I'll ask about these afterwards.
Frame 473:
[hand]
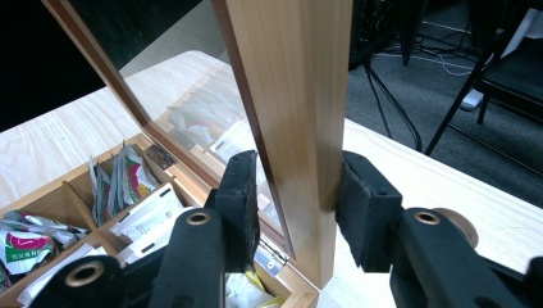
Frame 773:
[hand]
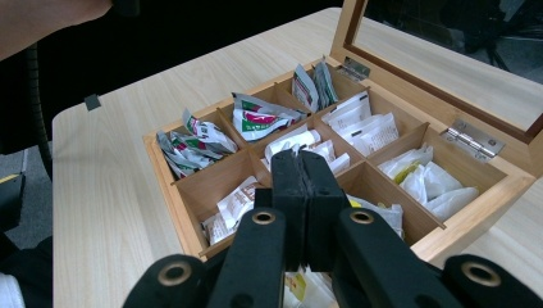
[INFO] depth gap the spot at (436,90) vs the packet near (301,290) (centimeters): 6.7
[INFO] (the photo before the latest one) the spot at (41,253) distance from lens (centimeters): 19.3
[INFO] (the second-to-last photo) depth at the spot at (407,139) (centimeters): 127.4
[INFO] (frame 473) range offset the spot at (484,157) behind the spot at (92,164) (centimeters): 92.7
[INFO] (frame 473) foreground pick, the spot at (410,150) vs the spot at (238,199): spot at (238,199)
